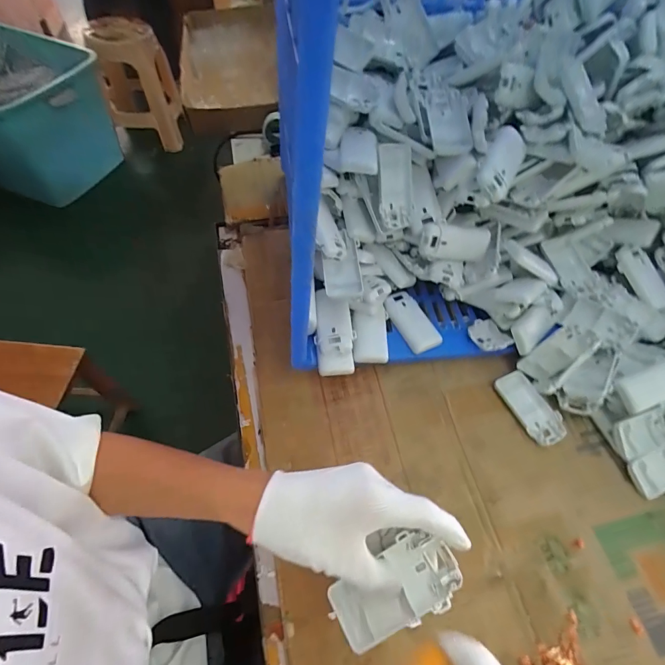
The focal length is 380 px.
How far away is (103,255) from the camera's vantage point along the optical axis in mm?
1809

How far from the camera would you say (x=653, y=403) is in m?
0.451

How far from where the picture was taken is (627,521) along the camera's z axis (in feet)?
1.371

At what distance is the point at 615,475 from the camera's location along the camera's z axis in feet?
1.475

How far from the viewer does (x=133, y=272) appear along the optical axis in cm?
189.2

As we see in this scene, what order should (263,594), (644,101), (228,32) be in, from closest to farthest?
1. (263,594)
2. (644,101)
3. (228,32)

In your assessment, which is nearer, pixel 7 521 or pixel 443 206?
pixel 7 521

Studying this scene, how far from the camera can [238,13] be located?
3.418 feet

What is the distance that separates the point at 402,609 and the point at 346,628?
0.044 m

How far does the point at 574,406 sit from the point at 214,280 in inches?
68.97

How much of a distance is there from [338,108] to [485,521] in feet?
1.631

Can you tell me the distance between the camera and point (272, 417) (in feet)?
1.541

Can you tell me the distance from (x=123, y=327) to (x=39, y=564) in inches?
79.07

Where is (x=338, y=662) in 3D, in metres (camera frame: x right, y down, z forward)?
(0.005, 0.305, 0.348)

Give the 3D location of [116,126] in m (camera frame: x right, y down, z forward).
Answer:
(-0.959, -0.917, 1.678)

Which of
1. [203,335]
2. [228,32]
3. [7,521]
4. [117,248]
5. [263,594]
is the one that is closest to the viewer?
[7,521]

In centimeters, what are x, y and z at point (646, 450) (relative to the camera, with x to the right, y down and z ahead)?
(36.7, 13.7, 44.0)

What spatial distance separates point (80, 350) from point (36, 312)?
1.372 metres

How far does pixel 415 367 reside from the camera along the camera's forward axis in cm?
51.1

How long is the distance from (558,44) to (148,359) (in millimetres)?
2168

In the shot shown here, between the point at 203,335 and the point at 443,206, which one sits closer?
the point at 443,206

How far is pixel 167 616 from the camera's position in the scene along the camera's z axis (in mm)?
395

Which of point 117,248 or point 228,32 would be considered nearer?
point 228,32
